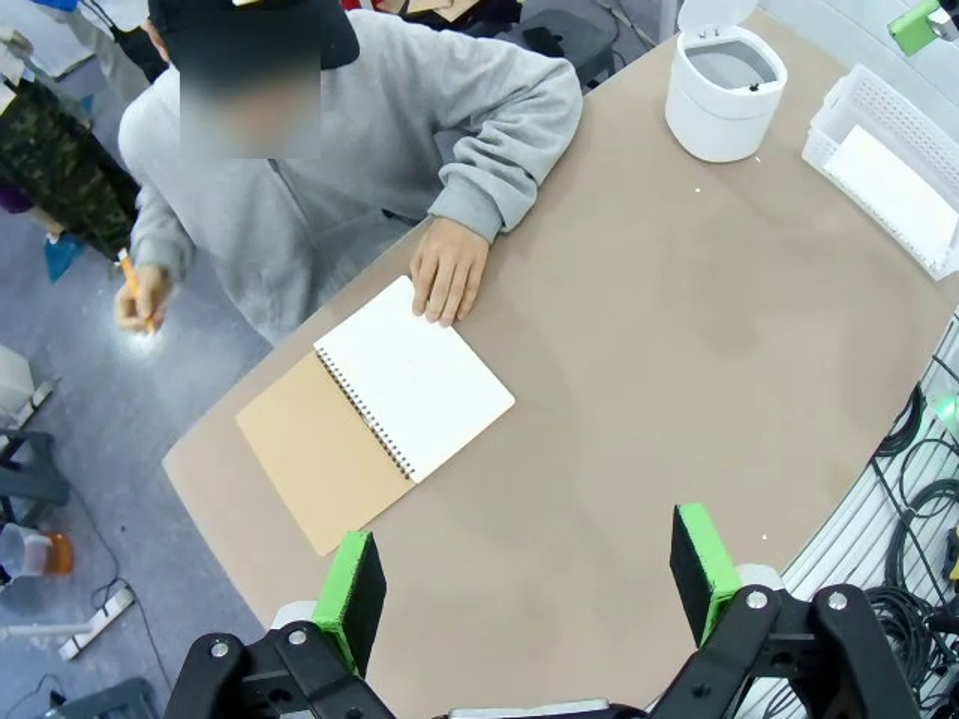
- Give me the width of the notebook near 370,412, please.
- About 279 millimetres
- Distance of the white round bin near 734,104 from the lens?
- About 525 millimetres
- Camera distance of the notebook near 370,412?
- About 604 millimetres
